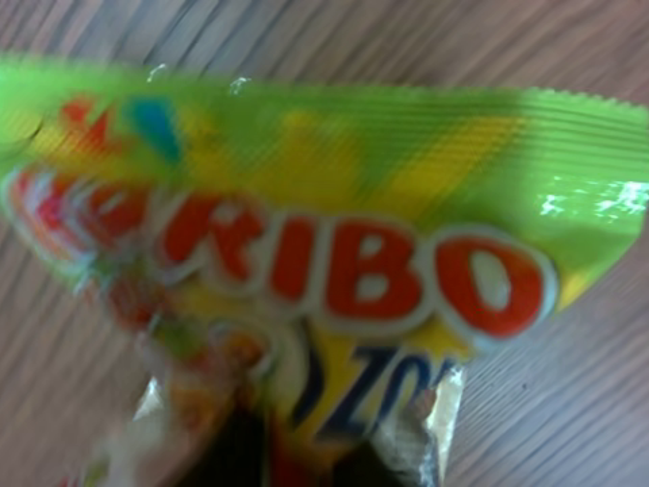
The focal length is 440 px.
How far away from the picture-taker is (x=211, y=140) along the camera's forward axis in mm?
178

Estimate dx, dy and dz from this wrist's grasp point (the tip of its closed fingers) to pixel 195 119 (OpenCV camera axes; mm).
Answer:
(-46, -85, 82)

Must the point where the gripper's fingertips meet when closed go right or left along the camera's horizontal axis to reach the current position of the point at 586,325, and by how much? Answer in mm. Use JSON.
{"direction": "right", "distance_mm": 143}

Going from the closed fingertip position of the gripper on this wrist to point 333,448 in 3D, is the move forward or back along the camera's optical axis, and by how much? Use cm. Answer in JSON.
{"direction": "back", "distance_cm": 3.0}

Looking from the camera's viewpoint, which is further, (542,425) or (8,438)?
(542,425)

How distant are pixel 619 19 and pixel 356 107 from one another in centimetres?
11.3

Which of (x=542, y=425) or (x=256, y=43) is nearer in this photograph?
(x=256, y=43)

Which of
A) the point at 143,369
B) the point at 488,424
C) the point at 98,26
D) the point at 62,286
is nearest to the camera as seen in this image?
the point at 98,26

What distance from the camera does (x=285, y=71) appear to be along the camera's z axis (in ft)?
0.577

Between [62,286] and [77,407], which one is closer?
[62,286]

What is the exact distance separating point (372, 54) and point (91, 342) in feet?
0.603

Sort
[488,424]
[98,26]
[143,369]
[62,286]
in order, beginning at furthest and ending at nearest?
1. [488,424]
2. [143,369]
3. [62,286]
4. [98,26]

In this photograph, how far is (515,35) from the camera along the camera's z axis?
184 mm

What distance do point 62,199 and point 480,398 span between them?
0.758 ft

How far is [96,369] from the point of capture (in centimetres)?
21.0

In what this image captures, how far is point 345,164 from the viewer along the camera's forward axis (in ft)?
0.606

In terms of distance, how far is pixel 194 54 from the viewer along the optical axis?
0.169 m

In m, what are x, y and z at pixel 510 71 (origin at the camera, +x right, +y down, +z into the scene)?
(0.077, -0.072, 0.188)

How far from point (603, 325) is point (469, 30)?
16.6 cm

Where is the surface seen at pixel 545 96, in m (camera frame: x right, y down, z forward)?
(0.094, -0.063, 0.193)

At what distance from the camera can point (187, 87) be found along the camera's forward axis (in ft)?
0.565

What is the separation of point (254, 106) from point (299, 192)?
0.040 meters

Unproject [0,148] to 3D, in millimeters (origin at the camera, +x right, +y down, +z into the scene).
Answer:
(-133, -39, 169)

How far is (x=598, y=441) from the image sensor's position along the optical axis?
0.267 metres

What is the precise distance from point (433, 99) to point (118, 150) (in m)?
0.133

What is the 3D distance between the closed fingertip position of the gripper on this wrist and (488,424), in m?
0.198

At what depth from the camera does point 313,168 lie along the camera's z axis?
184mm
